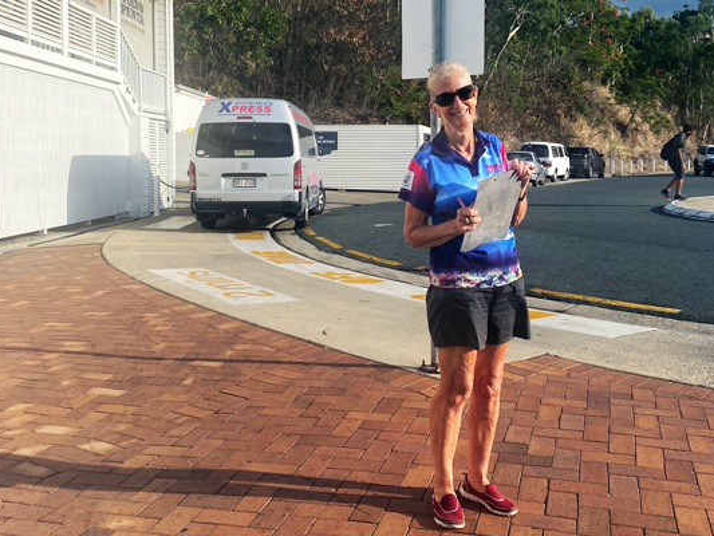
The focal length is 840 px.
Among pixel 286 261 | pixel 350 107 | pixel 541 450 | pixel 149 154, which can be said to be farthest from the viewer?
pixel 350 107

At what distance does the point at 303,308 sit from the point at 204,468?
3.91 m

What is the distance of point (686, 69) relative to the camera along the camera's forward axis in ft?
257

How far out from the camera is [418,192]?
3515mm

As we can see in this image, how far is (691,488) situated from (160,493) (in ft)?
8.03

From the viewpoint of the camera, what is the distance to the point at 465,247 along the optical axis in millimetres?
3449

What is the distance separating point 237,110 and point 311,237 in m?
2.68

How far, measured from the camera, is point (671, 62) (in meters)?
77.4

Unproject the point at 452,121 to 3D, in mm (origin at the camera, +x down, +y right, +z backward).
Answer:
(-607, 394, -3494)

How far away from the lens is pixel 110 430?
4.72 m

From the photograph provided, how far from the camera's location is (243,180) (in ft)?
48.4

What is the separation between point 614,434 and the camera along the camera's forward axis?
180 inches

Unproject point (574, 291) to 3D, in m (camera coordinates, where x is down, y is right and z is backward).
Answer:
(0.25, 2.32, -9.04)

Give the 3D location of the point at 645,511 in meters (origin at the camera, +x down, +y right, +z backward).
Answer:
(1.05, 1.25, -3.66)

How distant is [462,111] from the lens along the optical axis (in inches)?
137

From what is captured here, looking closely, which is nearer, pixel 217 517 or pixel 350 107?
pixel 217 517

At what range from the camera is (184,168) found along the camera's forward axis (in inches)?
1248

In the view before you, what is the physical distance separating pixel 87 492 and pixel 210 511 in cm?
64

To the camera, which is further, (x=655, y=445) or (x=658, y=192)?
(x=658, y=192)

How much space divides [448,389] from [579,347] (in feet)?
10.4

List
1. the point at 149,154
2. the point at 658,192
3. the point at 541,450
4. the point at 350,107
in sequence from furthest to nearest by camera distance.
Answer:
the point at 350,107
the point at 658,192
the point at 149,154
the point at 541,450

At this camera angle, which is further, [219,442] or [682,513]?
[219,442]

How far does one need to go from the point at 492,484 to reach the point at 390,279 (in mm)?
6440
